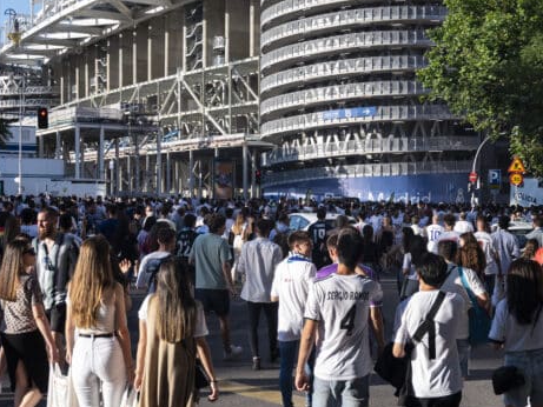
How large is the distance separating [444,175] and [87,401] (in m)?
68.4

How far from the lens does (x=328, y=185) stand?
7813 centimetres

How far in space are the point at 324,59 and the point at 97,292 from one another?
7223 centimetres

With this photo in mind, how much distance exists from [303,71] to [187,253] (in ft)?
213

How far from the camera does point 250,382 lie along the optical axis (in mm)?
11721

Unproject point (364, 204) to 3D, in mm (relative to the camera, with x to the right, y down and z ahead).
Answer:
(3229, 19, 40442)

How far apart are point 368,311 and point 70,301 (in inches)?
71.5

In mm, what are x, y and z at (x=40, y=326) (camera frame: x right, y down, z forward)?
(-1609, 856, 8306)

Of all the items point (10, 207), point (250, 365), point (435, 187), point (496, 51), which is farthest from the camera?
point (435, 187)

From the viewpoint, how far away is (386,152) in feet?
247

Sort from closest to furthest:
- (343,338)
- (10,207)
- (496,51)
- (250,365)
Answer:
(343,338)
(250,365)
(10,207)
(496,51)

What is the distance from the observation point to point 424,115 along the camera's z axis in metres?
73.6

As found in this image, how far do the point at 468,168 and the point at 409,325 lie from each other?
6966 cm

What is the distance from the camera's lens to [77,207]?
32.2 metres

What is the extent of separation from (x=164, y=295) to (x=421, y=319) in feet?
5.02

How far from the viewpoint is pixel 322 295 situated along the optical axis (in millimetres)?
7159

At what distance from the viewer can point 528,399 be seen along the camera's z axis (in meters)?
7.40

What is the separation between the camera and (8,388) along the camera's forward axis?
446 inches

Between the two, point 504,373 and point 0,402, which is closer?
point 504,373

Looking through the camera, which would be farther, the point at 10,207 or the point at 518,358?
the point at 10,207

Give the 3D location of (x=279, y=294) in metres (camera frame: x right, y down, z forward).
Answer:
(0.07, 0.75, 9.70)

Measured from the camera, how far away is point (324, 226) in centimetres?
2431

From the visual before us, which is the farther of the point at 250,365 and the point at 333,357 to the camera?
the point at 250,365
